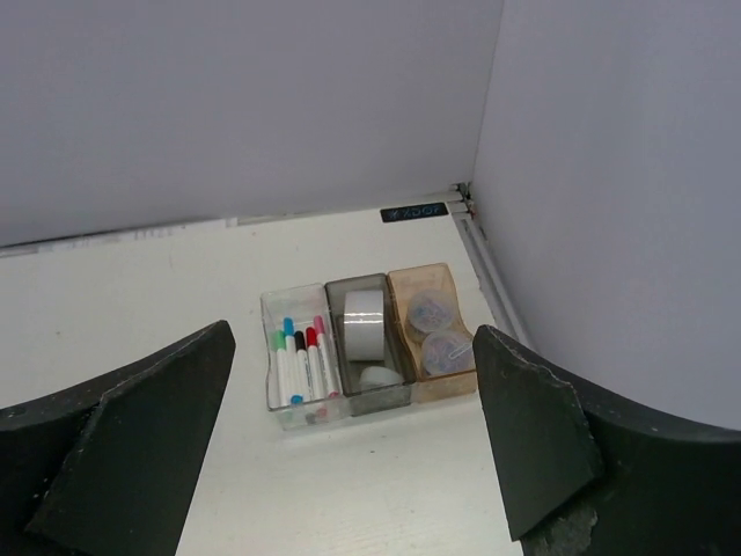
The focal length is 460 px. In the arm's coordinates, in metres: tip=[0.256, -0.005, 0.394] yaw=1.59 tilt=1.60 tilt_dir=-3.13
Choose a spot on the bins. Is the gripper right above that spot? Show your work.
Bins: pixel (353, 280)
Where the gripper would land: below the picture
Offset right in the picture ≈ -0.030 m
Offset up in the picture ≈ 0.299 m
Picture right, in the arm's axes = (cos(yaw), sin(yaw)) = (cos(1.59), sin(1.59)) = (-0.019, 1.000)
Picture up, in the arm's axes = (-sin(yaw), cos(yaw)) = (-1.000, -0.019)
Move = offset right × picture right + offset up × picture up = -0.030 × (-0.019, 1.000) + 0.299 × (-1.000, -0.019) = (-0.298, -0.036) m
Goal = tip + move = (0.256, -0.005) + (-0.298, -0.036) = (-0.042, -0.041) m
Length of the move = √((-0.298)² + (-0.036)²) = 0.300 m
Lined up (within 0.02 m)? 0.300 ≥ 0.02, so no
